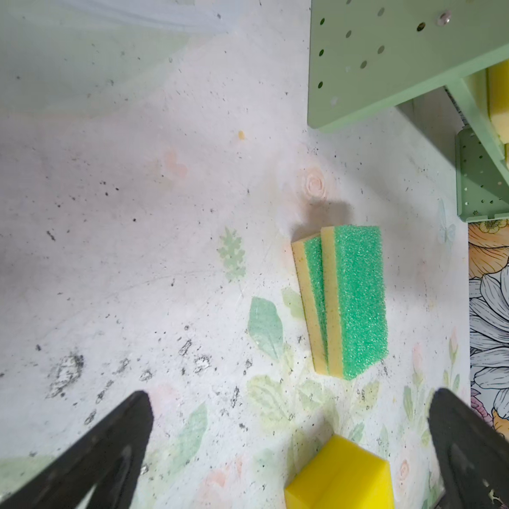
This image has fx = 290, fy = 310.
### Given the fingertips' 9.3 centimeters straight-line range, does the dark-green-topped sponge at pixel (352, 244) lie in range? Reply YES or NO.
NO.

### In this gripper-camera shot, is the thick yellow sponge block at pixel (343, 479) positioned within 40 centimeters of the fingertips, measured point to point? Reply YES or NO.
YES.

